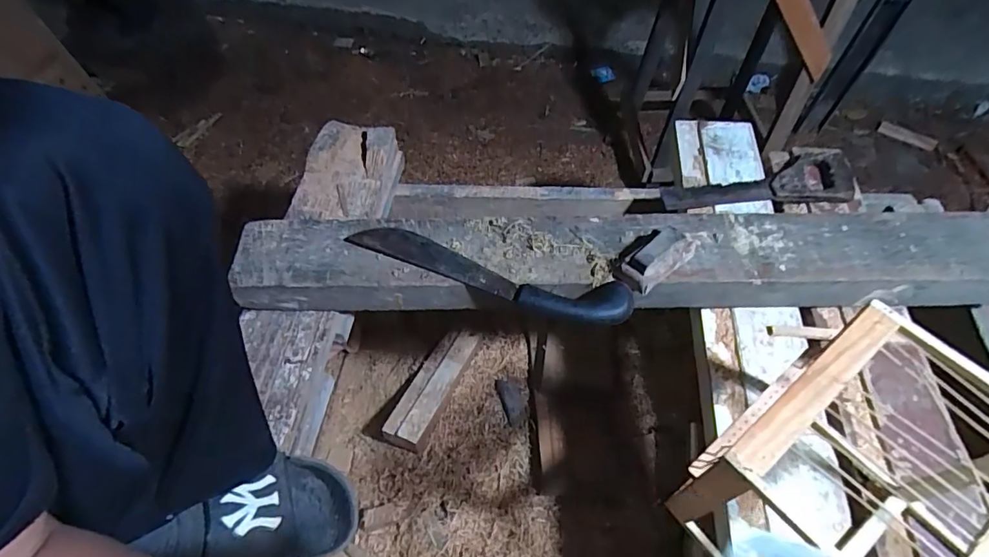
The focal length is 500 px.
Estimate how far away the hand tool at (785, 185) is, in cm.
82.3
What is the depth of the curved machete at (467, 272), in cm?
63.9
